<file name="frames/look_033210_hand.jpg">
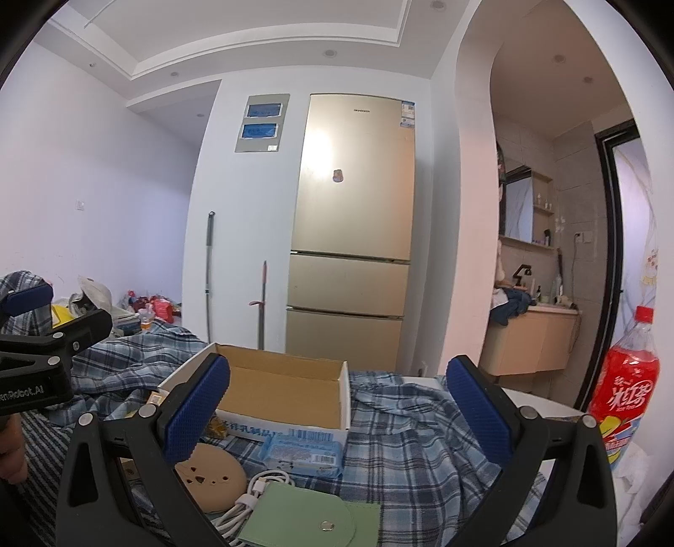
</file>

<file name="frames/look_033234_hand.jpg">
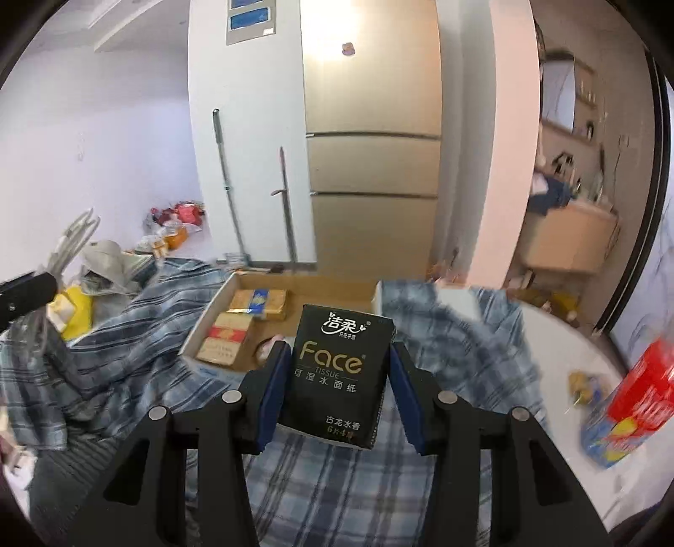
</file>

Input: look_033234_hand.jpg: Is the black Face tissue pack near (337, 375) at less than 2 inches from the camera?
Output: no
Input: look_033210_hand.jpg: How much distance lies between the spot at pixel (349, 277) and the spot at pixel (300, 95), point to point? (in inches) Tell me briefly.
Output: Approximately 56.4 inches.
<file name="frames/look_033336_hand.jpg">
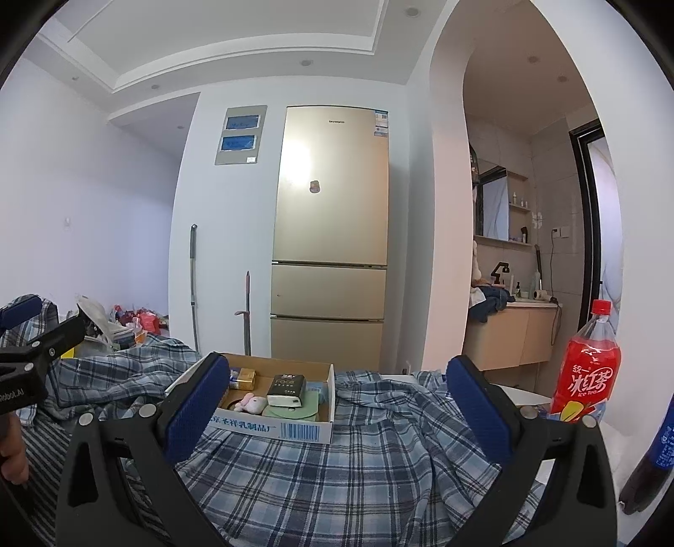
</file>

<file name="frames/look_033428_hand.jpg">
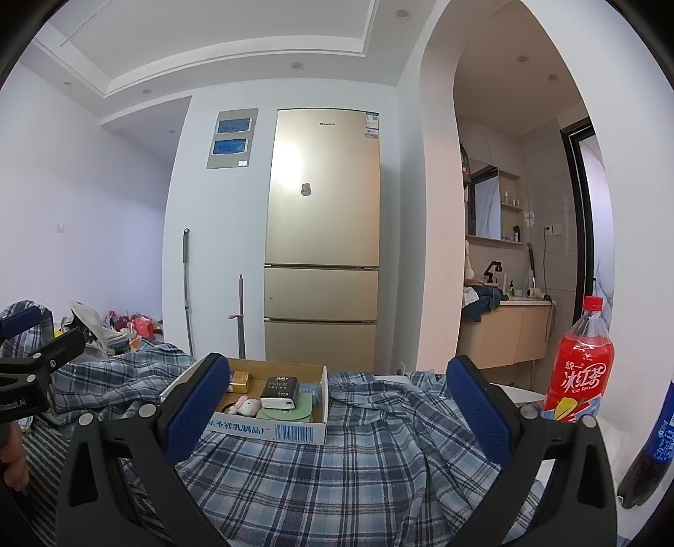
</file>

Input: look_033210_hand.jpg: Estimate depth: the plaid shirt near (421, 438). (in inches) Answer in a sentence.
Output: I'd estimate 11.0 inches.
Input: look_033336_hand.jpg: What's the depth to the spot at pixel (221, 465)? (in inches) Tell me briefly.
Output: About 8.5 inches from the camera.
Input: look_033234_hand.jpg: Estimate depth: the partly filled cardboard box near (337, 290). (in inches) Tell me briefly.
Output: Roughly 15.7 inches from the viewpoint.
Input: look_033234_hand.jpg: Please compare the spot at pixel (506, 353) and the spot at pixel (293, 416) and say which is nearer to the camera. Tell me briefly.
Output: The spot at pixel (293, 416), I think.
